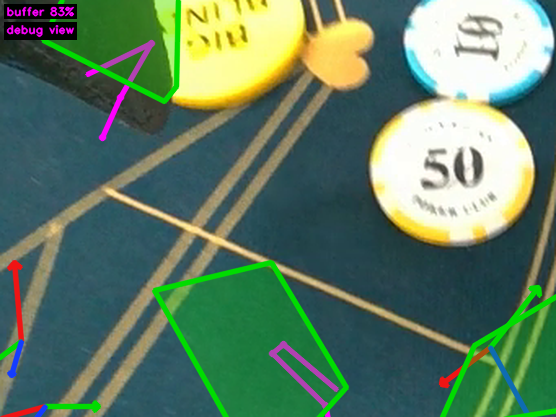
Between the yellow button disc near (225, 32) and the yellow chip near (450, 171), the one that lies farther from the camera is the yellow button disc.
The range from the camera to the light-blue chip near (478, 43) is 7 in.
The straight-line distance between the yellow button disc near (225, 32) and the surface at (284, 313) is 3 in.
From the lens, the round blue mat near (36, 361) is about 7 in away.
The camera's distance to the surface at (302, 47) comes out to 8 in.
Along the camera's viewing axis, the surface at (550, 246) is 6 in out.
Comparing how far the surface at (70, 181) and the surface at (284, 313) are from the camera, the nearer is the surface at (284, 313).
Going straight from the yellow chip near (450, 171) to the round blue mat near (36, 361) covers 4 in.
